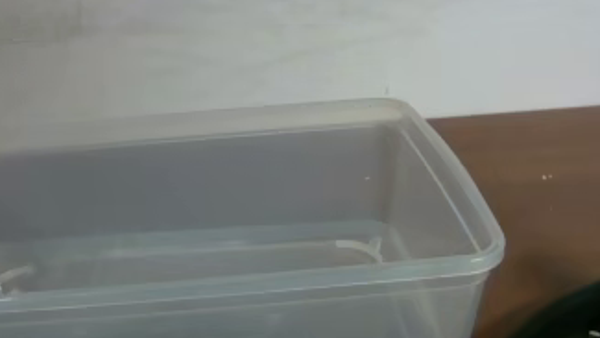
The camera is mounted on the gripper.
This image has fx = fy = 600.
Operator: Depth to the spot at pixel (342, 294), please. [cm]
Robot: Depth: 23.3 centimeters.
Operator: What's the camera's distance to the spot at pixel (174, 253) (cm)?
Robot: Roughly 42.0 centimeters from the viewpoint.
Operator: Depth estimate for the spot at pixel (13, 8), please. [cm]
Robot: Around 53.7 centimeters.
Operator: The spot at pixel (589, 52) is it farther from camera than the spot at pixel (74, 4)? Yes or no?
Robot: Yes
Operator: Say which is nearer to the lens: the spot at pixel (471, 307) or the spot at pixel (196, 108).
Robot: It looks like the spot at pixel (471, 307) is nearer.
